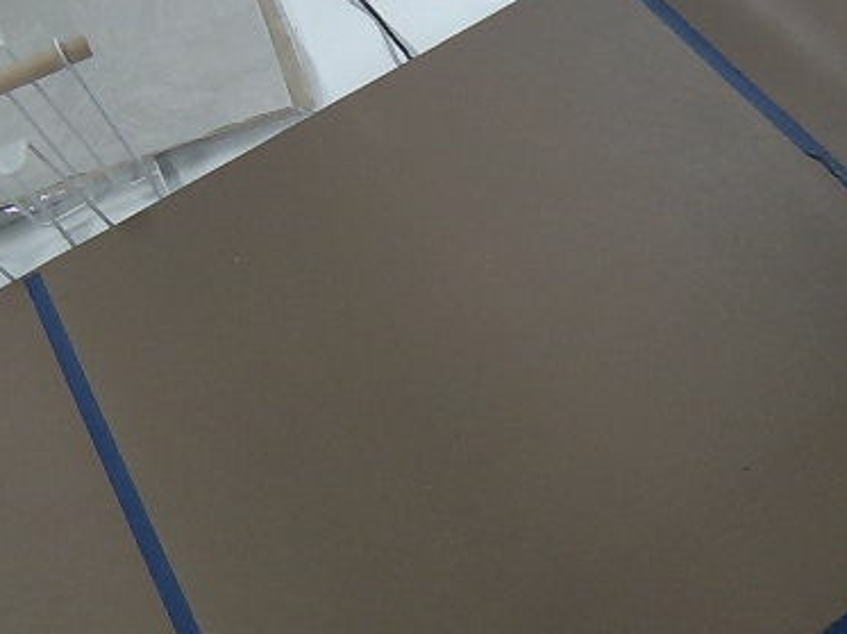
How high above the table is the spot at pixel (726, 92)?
0 mm
